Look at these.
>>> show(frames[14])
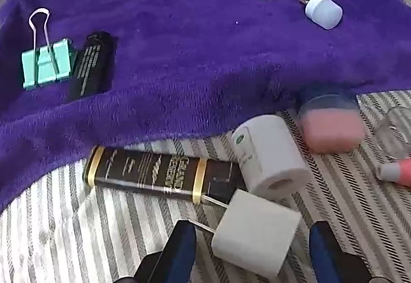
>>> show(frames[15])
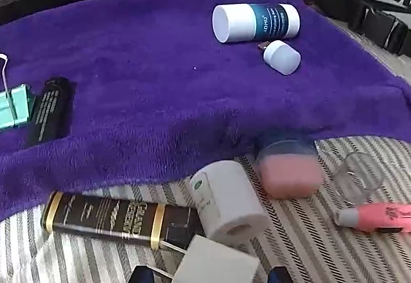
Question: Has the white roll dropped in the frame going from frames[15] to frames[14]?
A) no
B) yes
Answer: A

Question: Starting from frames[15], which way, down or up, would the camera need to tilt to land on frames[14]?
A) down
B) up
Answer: A

